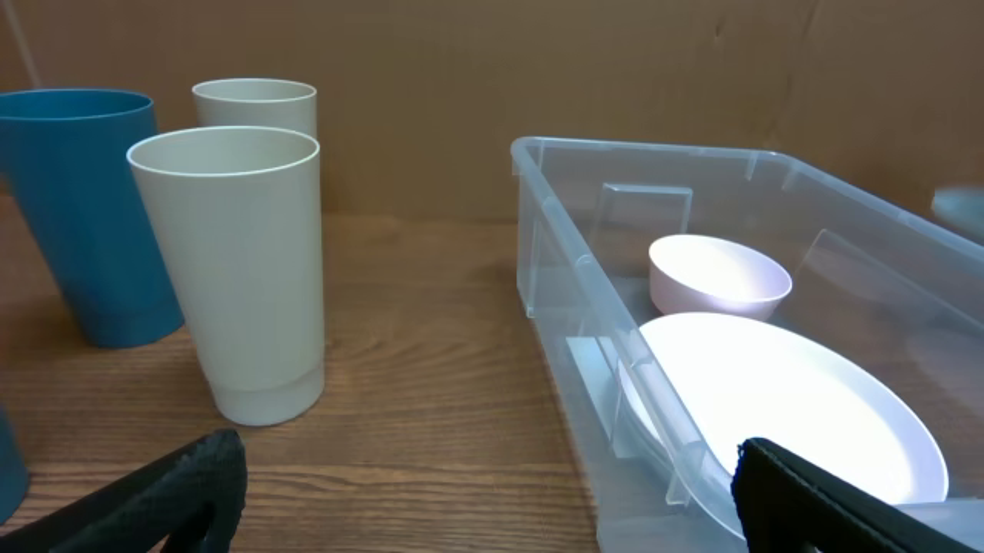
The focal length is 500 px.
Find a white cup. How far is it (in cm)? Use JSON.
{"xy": [226, 177], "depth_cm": 22.2}
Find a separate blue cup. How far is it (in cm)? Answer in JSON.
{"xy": [69, 129], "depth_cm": 27.8}
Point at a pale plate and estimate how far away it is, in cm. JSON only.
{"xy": [763, 384], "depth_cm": 35.0}
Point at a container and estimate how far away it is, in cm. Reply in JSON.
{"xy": [883, 301], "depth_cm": 37.5}
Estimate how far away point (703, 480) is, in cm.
14.3
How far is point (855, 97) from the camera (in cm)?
57.0
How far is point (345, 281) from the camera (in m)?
0.467
